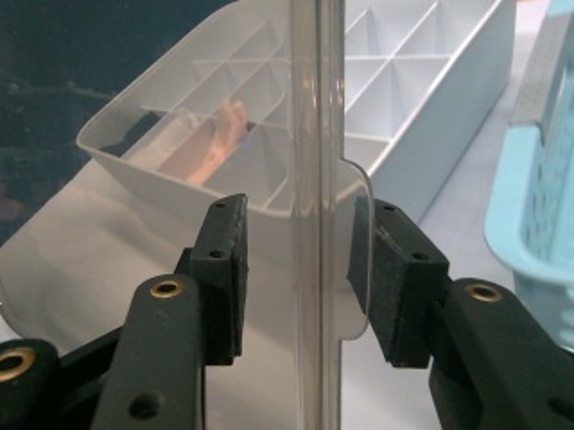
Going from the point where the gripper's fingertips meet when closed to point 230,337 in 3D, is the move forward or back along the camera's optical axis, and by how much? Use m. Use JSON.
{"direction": "back", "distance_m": 0.035}

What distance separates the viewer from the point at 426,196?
0.757ft

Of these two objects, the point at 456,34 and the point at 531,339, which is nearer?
the point at 531,339

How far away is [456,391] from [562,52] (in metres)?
0.171

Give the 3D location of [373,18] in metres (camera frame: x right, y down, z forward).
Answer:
(0.075, -0.170, 0.340)

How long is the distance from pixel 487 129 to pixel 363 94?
0.089 metres

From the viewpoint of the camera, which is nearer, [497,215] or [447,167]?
[497,215]

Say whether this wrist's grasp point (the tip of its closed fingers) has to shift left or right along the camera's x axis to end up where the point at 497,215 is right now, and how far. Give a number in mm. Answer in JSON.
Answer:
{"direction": "right", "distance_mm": 65}

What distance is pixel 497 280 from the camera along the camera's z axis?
0.200m

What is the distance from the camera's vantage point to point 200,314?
0.064 meters

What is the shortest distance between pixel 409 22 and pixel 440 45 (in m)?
0.034

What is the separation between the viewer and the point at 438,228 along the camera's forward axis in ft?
0.761

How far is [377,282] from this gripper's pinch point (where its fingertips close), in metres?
0.032

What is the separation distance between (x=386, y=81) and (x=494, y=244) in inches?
7.17

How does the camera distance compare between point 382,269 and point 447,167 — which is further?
point 447,167

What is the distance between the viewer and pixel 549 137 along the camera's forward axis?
0.163 meters

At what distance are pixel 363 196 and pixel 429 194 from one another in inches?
6.42

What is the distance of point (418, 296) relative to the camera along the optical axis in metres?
0.076

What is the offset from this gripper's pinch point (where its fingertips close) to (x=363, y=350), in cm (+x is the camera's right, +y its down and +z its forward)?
(3.6, 6.3, 9.0)

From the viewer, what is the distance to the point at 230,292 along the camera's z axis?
0.076 m

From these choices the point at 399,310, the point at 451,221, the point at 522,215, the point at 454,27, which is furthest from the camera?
the point at 454,27

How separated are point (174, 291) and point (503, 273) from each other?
0.185 m

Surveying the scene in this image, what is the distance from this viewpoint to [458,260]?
21.5 centimetres

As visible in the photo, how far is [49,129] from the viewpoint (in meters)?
0.224

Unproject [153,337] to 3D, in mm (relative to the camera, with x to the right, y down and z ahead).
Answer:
(-20, 18, 57)

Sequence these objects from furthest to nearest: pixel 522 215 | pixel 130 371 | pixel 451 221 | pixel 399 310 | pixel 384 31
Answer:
1. pixel 384 31
2. pixel 451 221
3. pixel 522 215
4. pixel 399 310
5. pixel 130 371

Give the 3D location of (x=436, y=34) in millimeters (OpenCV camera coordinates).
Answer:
(115, -139, 305)
